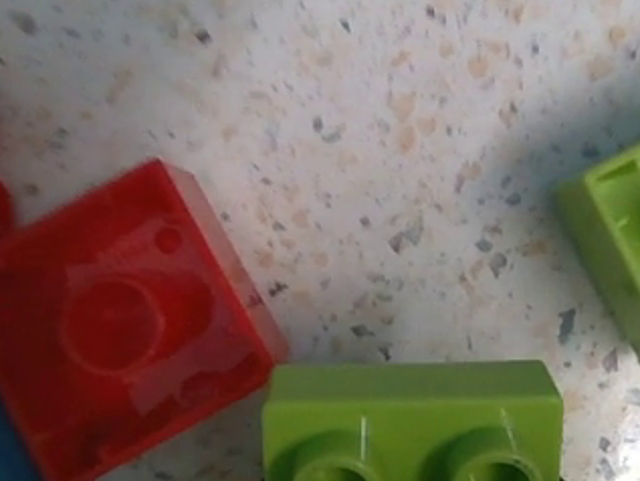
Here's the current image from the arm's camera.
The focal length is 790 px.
which farther the lime green studded plastic brick seen at [406, 451] or the spot at pixel [542, 15] = the spot at pixel [542, 15]
which farther the red square brick seen at [110, 320] or the spot at pixel [59, 3] = the spot at pixel [59, 3]
which farther the spot at pixel [422, 49] or the spot at pixel [271, 358] = the spot at pixel [422, 49]
sensor-to-spot at pixel [356, 290] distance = 0.12 m
the spot at pixel [404, 330] z-depth = 0.12 m
